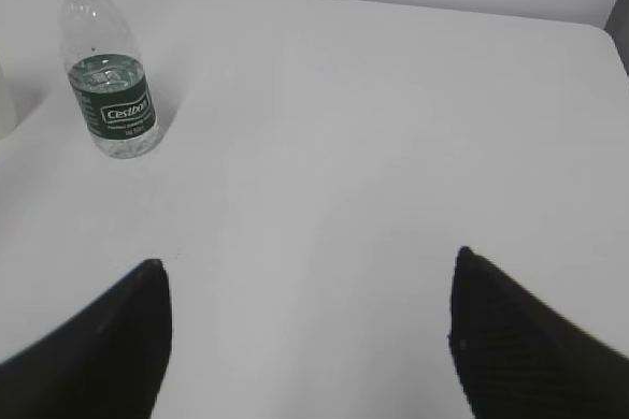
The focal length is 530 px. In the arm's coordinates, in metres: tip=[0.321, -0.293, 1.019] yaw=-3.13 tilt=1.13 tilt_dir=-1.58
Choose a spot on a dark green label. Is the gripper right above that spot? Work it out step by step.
Dark green label: at (122, 111)
Where the gripper would land: below the image
Error right in the image ≈ -0.147 m
Error up in the image ≈ 0.285 m
Image right, in the arm's axes = (cos(yaw), sin(yaw)) = (cos(-3.13), sin(-3.13)) = (-1.000, -0.012)
Image up, in the arm's axes = (-sin(yaw), cos(yaw)) = (0.012, -1.000)
Move = error right · image right + error up · image up = -0.147 · (-1.000, -0.012) + 0.285 · (0.012, -1.000) = (0.150, -0.283) m
Goal = tip + move = (0.321, -0.293) + (0.150, -0.283) = (0.471, -0.576) m
Length of the move = √(0.150² + (-0.283)²) = 0.320 m
Lined up (within 0.02 m)? 0.320 ≥ 0.02, so no
